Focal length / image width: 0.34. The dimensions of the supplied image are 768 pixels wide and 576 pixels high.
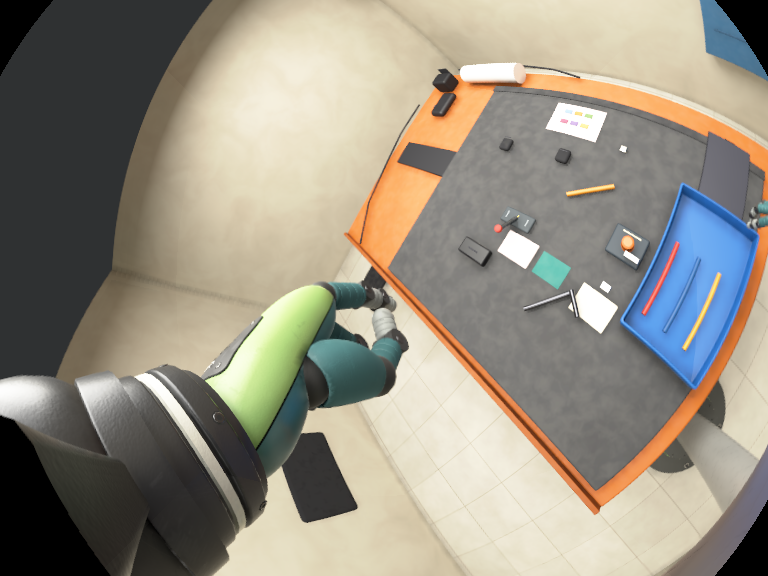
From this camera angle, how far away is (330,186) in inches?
99.21

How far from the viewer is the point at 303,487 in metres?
1.32

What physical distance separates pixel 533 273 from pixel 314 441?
1.84 meters

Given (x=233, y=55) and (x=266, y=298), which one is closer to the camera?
(x=233, y=55)

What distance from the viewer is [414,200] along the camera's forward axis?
1.29 m

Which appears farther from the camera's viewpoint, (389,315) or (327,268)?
(327,268)

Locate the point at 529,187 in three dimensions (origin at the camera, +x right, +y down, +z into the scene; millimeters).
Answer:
(521, -360, 801)

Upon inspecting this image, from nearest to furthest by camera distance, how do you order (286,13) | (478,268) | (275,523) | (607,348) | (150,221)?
(607,348) < (478,268) < (275,523) < (286,13) < (150,221)

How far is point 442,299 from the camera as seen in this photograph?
1.00 m

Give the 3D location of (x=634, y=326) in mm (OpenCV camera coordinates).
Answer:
(659, 101, 468)

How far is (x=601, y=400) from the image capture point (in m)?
0.50

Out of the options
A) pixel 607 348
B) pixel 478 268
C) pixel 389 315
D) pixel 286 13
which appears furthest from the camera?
pixel 286 13

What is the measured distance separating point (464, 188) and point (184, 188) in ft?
7.66

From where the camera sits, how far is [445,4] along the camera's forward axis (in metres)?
1.27

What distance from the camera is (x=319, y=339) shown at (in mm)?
107

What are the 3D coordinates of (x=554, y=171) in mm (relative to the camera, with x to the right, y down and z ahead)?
(597, -408, 730)

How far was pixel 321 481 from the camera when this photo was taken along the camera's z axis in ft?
4.69

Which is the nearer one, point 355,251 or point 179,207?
point 179,207

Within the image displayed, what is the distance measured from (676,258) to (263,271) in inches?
121.70

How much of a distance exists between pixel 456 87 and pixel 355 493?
108.34 inches

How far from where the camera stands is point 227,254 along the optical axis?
7.735 ft

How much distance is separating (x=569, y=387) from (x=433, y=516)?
1673mm

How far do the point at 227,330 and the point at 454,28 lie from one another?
3644mm
